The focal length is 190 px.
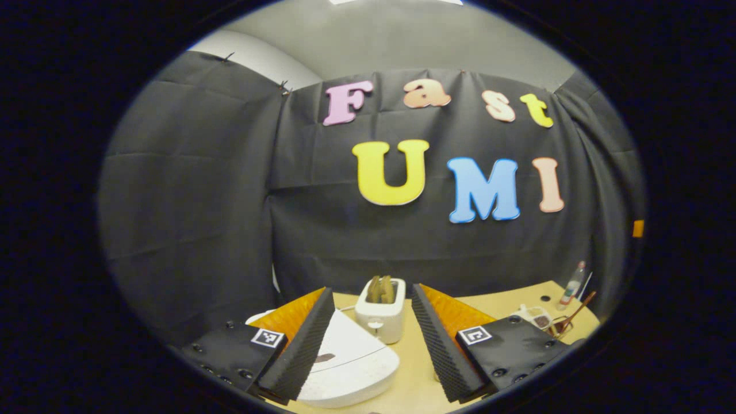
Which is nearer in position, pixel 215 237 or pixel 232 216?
pixel 215 237

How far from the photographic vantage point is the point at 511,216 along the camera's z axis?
0.669 m

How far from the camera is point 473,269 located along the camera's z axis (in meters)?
0.731

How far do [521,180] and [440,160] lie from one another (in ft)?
1.443

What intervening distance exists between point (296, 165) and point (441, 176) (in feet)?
2.430

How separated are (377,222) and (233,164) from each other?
2.653 ft

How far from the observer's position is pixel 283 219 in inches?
36.59

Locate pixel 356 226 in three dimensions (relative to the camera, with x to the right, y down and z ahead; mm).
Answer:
(-58, 88, 860)

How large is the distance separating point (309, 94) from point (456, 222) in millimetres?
1237

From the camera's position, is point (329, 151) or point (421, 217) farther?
point (329, 151)

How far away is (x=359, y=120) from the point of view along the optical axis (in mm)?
860

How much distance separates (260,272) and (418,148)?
108.6cm

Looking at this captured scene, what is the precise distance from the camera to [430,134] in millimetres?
769

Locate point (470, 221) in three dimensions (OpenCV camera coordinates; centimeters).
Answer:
(45.7, 6.0, 73.4)

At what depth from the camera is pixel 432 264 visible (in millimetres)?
787

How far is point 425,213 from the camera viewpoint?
0.788 m

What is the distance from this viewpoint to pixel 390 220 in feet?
2.708

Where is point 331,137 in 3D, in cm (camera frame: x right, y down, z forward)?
(-19.6, -43.8, 88.9)

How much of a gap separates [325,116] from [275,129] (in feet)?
1.151

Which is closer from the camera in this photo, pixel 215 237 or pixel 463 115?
pixel 215 237

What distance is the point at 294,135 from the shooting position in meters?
0.934
